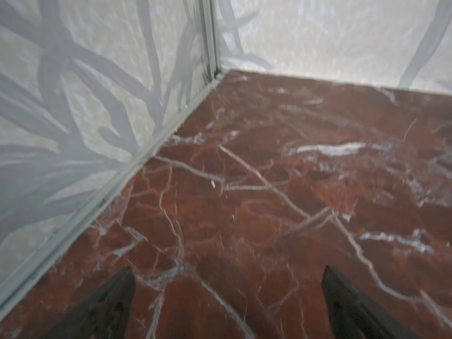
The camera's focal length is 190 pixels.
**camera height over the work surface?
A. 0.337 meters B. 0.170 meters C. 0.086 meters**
B

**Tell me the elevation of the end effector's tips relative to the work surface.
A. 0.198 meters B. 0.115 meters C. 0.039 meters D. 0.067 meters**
D

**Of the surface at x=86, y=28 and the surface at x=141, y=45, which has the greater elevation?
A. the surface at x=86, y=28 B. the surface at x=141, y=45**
A

